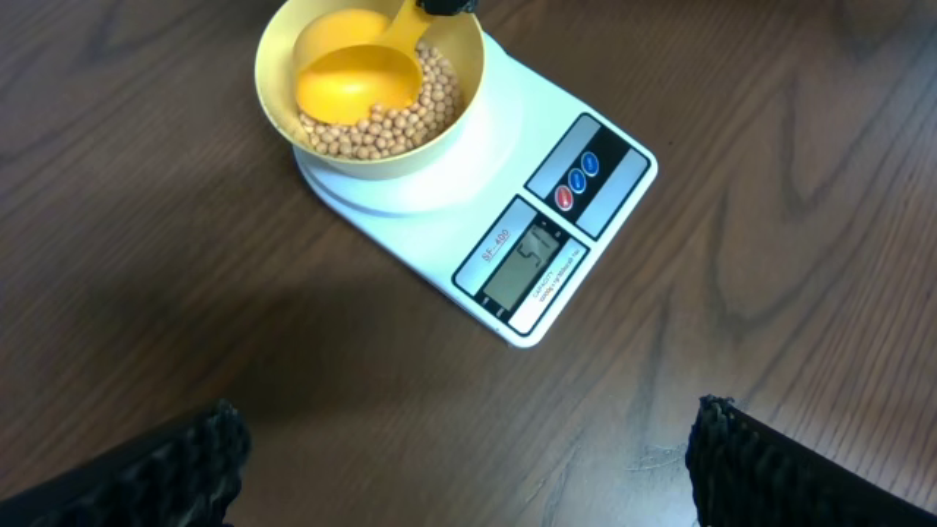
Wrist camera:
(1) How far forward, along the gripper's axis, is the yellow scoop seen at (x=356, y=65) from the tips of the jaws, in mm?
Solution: 192 millimeters
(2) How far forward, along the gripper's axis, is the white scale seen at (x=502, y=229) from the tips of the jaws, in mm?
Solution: 191 millimeters
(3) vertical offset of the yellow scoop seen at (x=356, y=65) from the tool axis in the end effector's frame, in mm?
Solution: Up: 57 millimeters
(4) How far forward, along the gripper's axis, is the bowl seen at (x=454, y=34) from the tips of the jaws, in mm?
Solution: 222 millimeters
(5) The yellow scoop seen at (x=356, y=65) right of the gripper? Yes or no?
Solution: No
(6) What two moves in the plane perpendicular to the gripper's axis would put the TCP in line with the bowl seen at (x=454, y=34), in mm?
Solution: Left: 10 millimeters, up: 71 millimeters
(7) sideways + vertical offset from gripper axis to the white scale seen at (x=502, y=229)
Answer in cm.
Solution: Right: 1.8 centimeters, down: 3.3 centimeters
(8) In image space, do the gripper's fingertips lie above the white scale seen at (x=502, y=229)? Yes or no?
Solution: No
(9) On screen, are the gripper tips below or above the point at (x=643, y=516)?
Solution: Above
